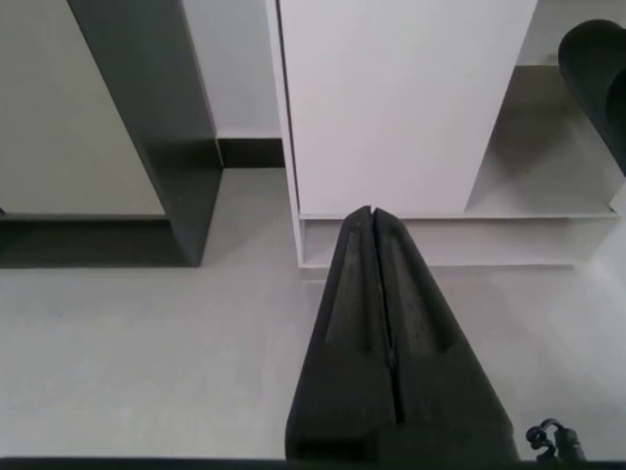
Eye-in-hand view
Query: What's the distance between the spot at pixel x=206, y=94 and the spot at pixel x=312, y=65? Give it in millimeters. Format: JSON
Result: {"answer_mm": 368}
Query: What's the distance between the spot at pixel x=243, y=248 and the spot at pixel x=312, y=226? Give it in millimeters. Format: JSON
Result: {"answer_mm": 127}
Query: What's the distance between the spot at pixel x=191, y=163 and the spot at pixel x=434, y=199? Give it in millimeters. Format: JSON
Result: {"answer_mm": 369}
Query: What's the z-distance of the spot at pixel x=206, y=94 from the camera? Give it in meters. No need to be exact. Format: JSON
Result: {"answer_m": 0.74}
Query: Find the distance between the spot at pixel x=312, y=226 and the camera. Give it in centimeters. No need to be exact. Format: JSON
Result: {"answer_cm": 67}
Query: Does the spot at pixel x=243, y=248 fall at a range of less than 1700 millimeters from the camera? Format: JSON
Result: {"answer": true}
